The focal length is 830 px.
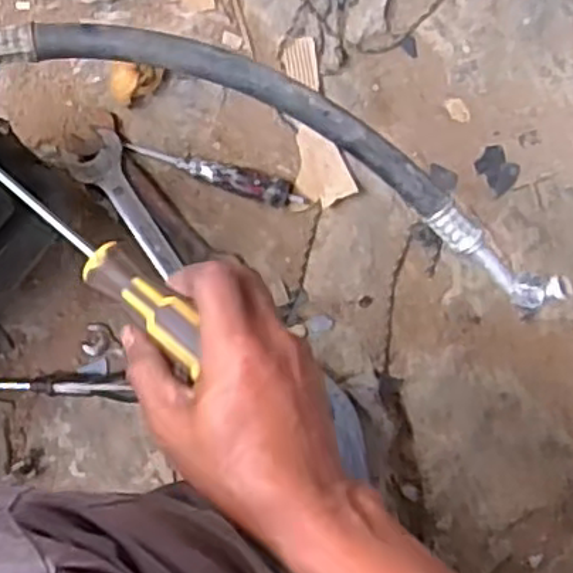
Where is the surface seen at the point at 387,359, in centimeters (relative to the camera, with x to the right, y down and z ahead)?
(9.4, 6.8, 81.1)

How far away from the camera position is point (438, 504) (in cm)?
80.0

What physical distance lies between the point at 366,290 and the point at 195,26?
1.012 ft

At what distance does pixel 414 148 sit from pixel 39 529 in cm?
61.9

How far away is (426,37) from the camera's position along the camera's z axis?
82.6 cm

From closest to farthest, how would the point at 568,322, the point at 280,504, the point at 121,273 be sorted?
the point at 280,504 → the point at 121,273 → the point at 568,322

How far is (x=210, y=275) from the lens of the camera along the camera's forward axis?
1.324 ft

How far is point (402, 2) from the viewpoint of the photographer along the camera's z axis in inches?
32.39

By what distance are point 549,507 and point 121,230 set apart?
0.471 metres

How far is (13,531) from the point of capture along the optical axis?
0.917 ft

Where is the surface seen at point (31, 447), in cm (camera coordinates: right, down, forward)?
(-23.5, 14.8, 75.8)

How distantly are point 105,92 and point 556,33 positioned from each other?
449mm

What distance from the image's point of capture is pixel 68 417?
760mm

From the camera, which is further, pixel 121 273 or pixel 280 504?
pixel 121 273

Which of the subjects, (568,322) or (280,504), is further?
(568,322)

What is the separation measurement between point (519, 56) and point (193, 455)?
603 millimetres

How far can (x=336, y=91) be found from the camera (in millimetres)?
809

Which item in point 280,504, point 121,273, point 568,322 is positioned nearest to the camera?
point 280,504

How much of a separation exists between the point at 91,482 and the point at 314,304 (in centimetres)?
26.5

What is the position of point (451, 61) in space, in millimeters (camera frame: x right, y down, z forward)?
(163, -225, 829)

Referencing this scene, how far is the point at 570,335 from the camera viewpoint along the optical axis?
83.8 centimetres

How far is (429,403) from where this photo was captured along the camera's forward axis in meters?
0.804
